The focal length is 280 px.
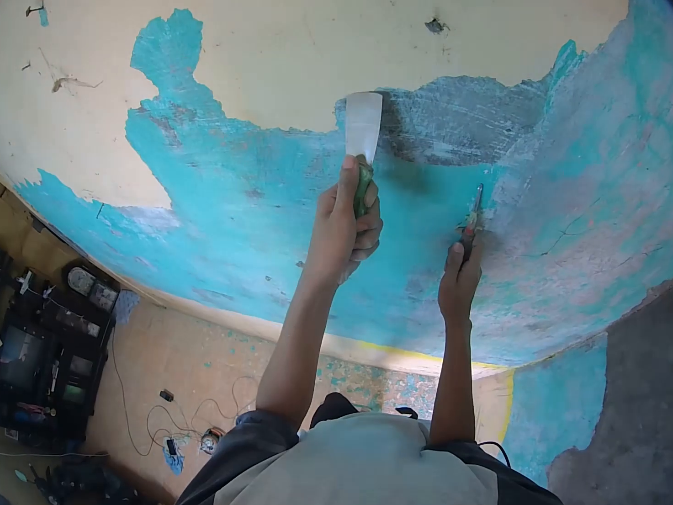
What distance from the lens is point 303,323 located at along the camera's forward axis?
0.32 meters

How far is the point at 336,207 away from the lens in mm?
282

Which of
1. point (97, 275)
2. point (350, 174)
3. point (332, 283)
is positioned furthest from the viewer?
point (97, 275)

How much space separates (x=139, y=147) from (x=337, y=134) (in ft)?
1.23

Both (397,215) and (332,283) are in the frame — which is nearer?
(332,283)

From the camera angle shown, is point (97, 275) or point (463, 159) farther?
point (97, 275)

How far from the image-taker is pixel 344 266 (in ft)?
1.01

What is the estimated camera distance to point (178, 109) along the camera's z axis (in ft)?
1.02

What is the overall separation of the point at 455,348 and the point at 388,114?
0.37 meters

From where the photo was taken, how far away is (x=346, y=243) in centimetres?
29.1

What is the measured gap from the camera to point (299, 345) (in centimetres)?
32.9

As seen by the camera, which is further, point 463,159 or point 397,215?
point 397,215

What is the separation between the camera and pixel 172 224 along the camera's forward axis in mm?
665

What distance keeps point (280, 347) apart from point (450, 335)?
0.28 meters

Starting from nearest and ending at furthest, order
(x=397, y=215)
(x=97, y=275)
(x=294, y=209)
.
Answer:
1. (x=397, y=215)
2. (x=294, y=209)
3. (x=97, y=275)

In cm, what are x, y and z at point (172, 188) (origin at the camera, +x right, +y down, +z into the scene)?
(-34.1, -13.8, 50.4)

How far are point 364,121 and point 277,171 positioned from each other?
0.580ft

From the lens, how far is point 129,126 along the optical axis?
13.77 inches

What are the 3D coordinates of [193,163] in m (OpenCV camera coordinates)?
(-0.242, -0.153, 0.418)

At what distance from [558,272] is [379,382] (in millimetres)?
1746

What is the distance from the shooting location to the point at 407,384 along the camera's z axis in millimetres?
1879

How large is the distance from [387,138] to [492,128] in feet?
0.41

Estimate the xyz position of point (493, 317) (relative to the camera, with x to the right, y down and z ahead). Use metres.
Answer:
(0.452, 0.181, 0.702)
